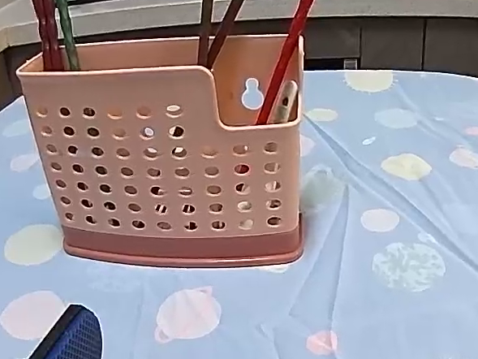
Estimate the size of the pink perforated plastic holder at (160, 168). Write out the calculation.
Actual size ≈ 16.0 cm
Edges: (156, 39), (166, 266)
Apparent size = √((166 - 156)² + (266 - 39)²) = 227 px
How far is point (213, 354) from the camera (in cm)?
27.8
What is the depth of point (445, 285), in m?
0.323
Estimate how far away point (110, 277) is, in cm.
33.2
